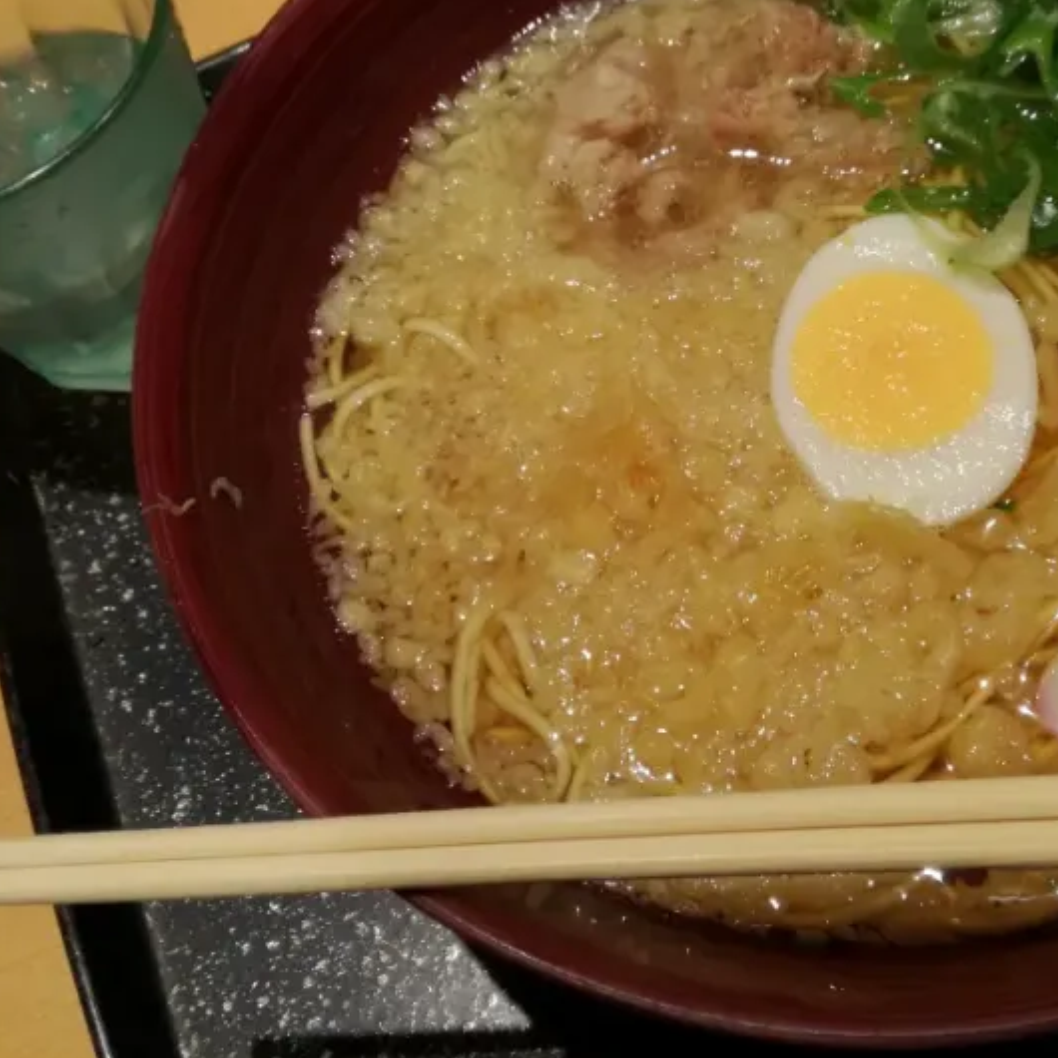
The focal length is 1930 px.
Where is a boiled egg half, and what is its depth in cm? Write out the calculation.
Position in the image: (903, 374)
Opposite edges: (839, 238), (971, 510)
Apparent size = sqrt((971 - 839)^2 + (510 - 238)^2) = 302 px
Real size: about 4.7 cm
Distance = focal length * real size / apparent size = 1930 * 4.7 / 302 = 30.0 cm
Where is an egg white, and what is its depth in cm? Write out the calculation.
Position in the image: (955, 454)
Opposite edges: (851, 230), (967, 514)
Apparent size = sqrt((967 - 851)^2 + (514 - 230)^2) = 307 px
Real size: about 4.8 cm
Distance = focal length * real size / apparent size = 1930 * 4.8 / 307 = 30.2 cm
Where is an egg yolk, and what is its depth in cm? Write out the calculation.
Position in the image: (891, 360)
Opposite edges: (791, 368), (991, 354)
Apparent size = sqrt((991 - 791)^2 + (368 - 354)^2) = 200 px
Real size: about 3.2 cm
Distance = focal length * real size / apparent size = 1930 * 3.2 / 200 = 30.9 cm
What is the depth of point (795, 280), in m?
0.314
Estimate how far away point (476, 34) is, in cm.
33.3
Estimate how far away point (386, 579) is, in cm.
30.0
